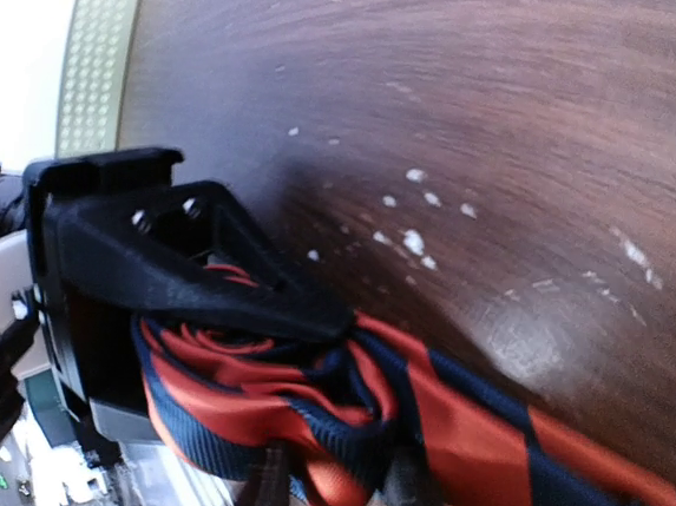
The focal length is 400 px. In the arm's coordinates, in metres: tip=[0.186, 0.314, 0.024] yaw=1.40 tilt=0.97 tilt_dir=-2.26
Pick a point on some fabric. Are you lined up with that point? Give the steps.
Fabric: pixel (345, 401)
Spot straight below the gripper: (338, 457)
Offset right in the picture ≈ 0.005 m
Offset up in the picture ≈ 0.018 m
Picture right, in the arm's axes = (cos(yaw), sin(yaw)) = (cos(1.40), sin(1.40)) = (0.170, 0.985)
Picture up, in the arm's axes = (-sin(yaw), cos(yaw)) = (-0.985, 0.170)
Move = offset right × picture right + offset up × picture up = 0.005 × (0.170, 0.985) + 0.018 × (-0.985, 0.170) = (-0.017, 0.008) m
Target = tip + move = (0.186, 0.314) + (-0.017, 0.008) = (0.169, 0.322) m
Distance to move = √((-0.017)² + 0.008²) = 0.019 m
Lined up (within 0.02 m)? 0.019 < 0.02, so yes
